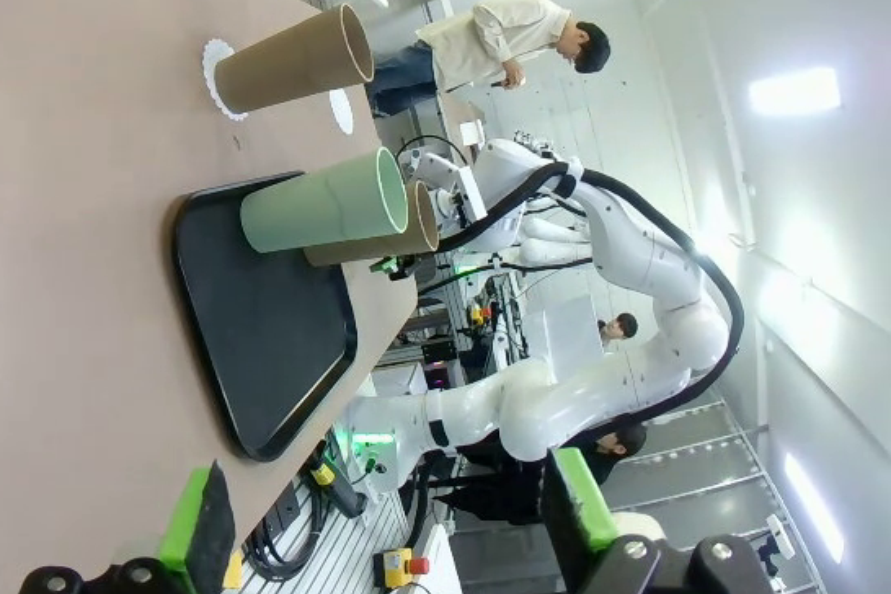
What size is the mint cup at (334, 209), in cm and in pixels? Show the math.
Actual size: about 17.1 cm
Endpoints: (248, 239), (403, 185)
Size in pixels = sqrt((403 - 248)^2 + (239 - 185)^2) = 164 px
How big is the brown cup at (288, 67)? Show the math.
Actual size: about 17.0 cm
Endpoints: (219, 95), (366, 38)
Size in pixels = sqrt((366 - 219)^2 + (95 - 38)^2) = 158 px
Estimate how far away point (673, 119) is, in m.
4.73
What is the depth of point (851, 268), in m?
2.30
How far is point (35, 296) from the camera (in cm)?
34.0
